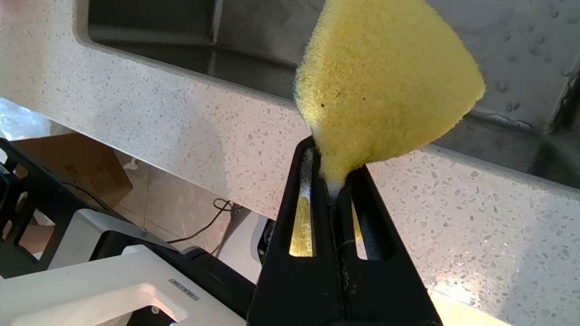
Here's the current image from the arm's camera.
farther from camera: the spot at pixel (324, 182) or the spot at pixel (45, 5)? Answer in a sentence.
I think the spot at pixel (45, 5).
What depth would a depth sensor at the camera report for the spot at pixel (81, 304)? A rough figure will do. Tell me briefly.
About 30 centimeters.
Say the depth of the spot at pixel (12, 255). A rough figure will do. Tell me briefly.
50 centimeters from the camera.
